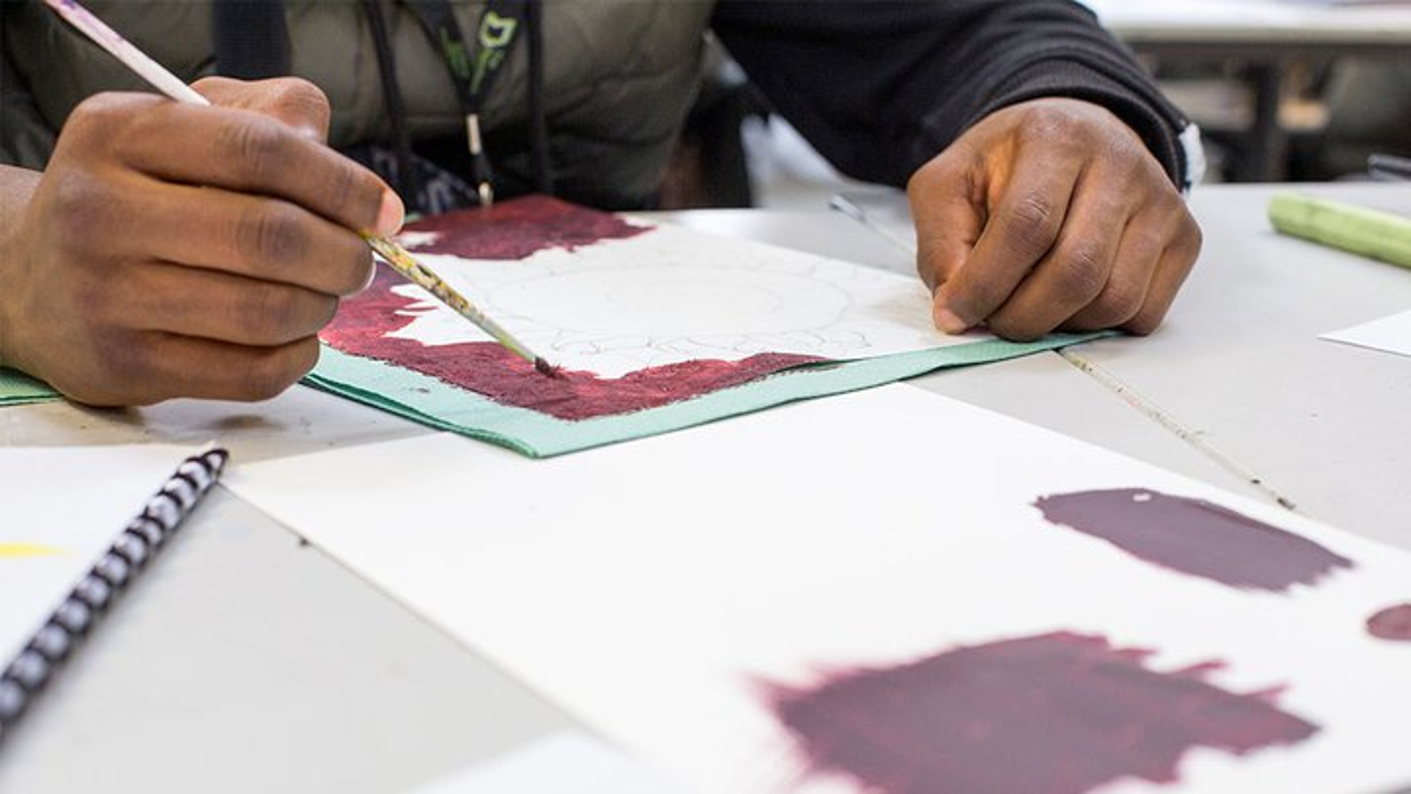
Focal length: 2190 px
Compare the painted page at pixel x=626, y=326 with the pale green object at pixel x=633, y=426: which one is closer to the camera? It looks like the pale green object is nearer.
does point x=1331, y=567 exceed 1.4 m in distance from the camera no
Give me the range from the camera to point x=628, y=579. It's roughly 0.558 m from the lens.
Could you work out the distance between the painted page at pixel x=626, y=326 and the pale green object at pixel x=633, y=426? I'd say 0.109 m.
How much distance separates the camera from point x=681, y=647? Around 0.529 m.
